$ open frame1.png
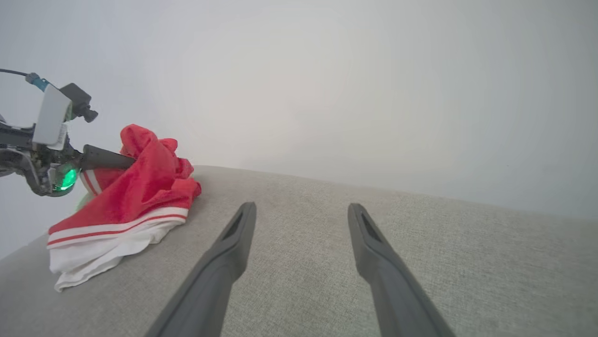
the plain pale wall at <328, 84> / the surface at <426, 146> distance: 0.23 metres
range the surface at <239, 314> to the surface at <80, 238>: 0.24 metres
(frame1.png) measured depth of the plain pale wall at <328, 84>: 0.49 metres
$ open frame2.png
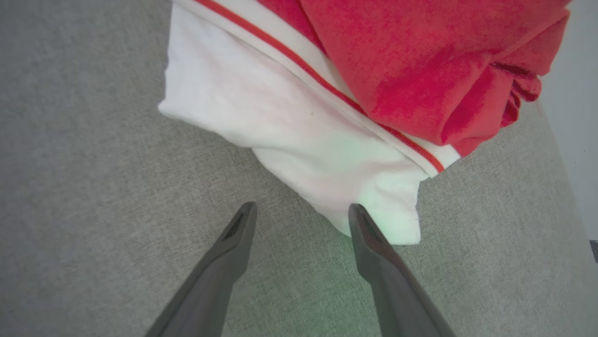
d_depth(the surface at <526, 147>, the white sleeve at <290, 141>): 0.08 metres
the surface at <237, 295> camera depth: 0.11 metres
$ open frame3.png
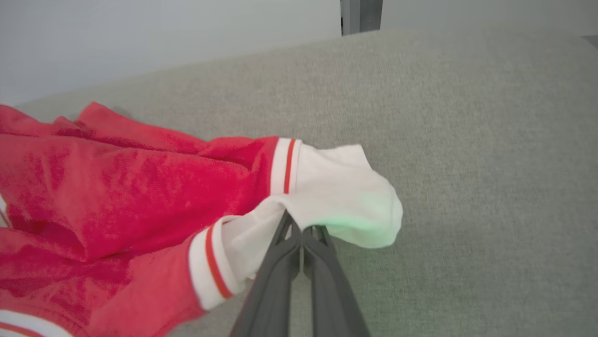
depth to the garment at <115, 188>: 0.17 metres
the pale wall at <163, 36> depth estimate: 0.46 metres
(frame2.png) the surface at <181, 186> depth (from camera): 0.11 metres
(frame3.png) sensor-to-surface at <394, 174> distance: 0.20 metres
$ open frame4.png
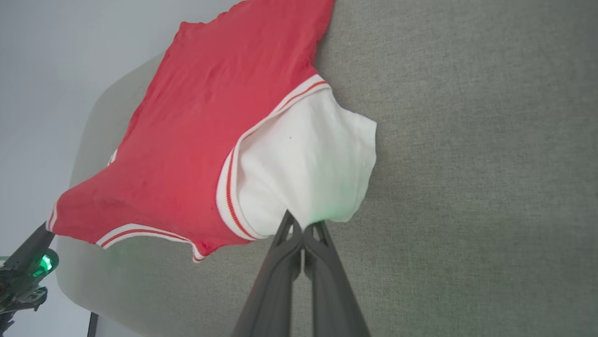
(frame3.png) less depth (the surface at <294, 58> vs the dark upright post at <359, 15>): The surface at <294, 58>
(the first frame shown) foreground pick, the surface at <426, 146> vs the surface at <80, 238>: The surface at <80, 238>
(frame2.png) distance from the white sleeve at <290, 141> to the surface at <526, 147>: 0.20 metres
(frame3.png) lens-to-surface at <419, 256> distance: 0.17 metres
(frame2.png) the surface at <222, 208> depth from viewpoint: 0.11 metres
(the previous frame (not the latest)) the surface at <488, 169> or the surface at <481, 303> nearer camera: The surface at <481, 303>
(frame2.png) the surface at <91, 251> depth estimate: 0.10 metres
